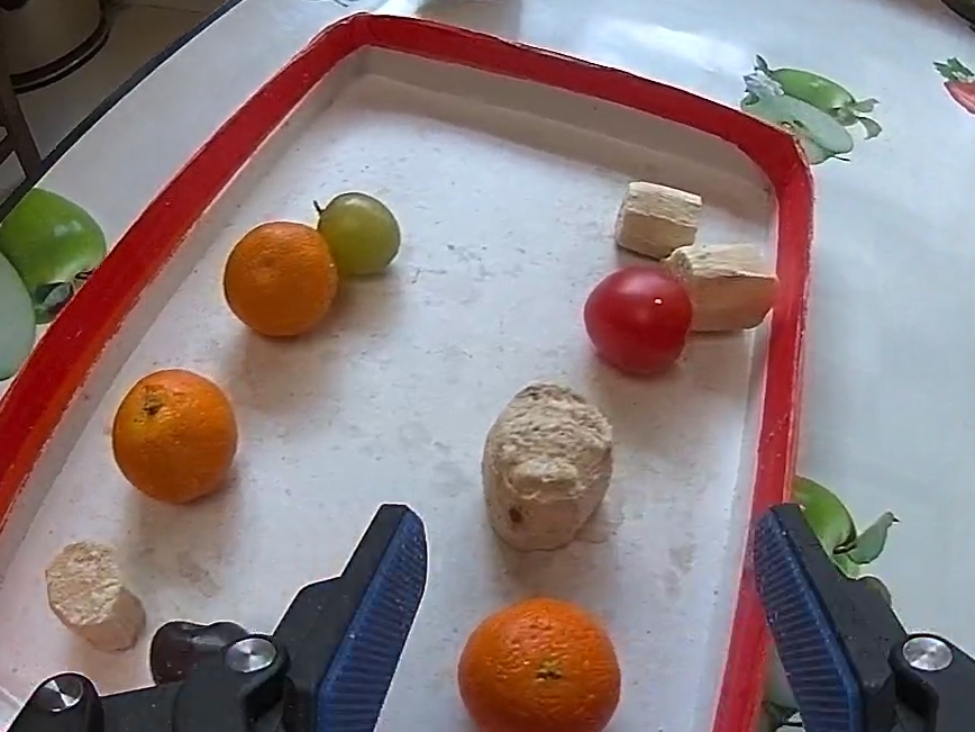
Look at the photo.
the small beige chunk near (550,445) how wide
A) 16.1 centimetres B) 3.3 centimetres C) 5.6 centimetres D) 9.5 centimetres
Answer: B)
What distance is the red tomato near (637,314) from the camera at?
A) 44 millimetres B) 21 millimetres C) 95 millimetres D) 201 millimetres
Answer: D)
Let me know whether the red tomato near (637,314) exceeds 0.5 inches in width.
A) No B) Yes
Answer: B)
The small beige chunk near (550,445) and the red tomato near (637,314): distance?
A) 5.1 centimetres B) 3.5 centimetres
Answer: A)
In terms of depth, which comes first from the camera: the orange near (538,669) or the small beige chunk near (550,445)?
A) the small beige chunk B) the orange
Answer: B)
